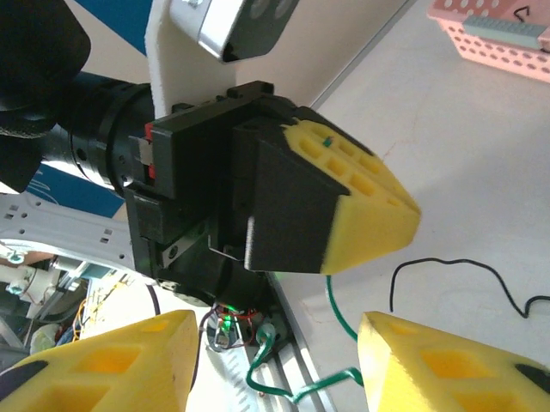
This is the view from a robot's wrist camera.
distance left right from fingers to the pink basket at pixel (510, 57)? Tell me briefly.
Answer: Roughly 225 mm right.
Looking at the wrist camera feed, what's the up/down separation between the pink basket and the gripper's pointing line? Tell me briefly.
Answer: 55 mm up.
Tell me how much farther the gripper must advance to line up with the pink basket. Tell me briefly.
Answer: Around 287 mm forward.
